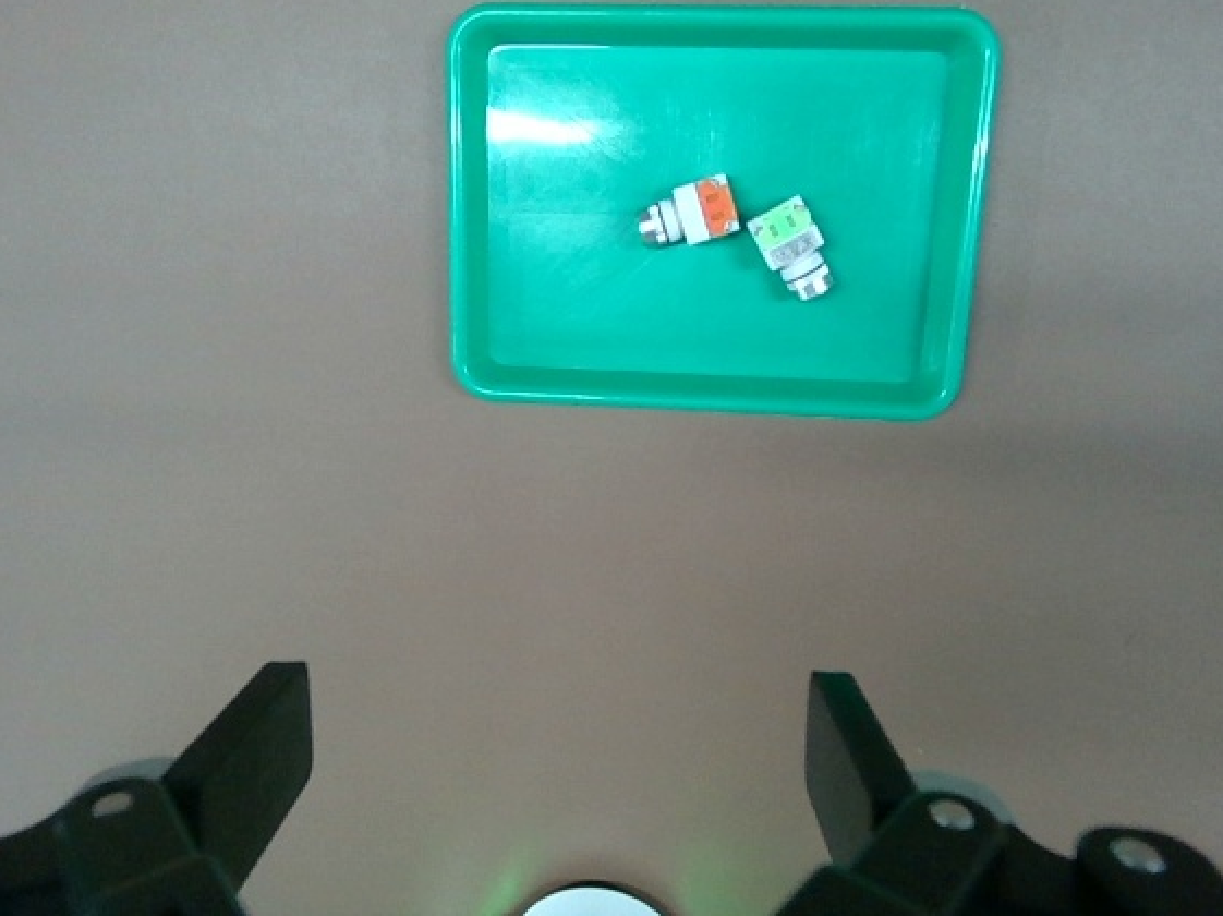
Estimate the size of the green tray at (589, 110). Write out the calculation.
Real span ~ 33.5 cm
Edge pixels: (452, 208), (978, 214)
Span in pixels = sqrt((978 - 452)**2 + (214 - 208)**2) = 526 px
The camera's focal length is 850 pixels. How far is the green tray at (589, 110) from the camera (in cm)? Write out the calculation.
Distance from the camera = focal length * real span / span in pixels = 850 * 33.5 / 526 = 54.1 cm
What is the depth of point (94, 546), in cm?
65.8
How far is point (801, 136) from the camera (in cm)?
54.3
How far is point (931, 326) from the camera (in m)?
0.554
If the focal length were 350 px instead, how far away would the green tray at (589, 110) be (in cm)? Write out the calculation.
Distance from the camera = focal length * real span / span in pixels = 350 * 33.5 / 526 = 22.3 cm
